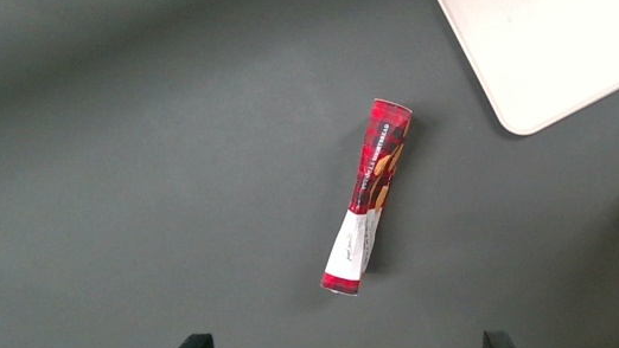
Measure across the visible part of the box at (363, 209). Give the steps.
True size ≈ 21.0 cm
Edge pixels: (339, 292), (395, 103)
Apparent size = √((395 − 339)² + (292 − 103)²) = 197 px
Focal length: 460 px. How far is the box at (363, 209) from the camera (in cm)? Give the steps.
Distance = focal length × true size / apparent size = 460 × 21.0 / 197 = 49.0 cm
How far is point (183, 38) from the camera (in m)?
0.57
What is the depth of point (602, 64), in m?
0.56
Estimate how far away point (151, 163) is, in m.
0.59
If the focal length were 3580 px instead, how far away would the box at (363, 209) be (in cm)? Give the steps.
Distance = focal length × true size / apparent size = 3580 × 21.0 / 197 = 381.6 cm
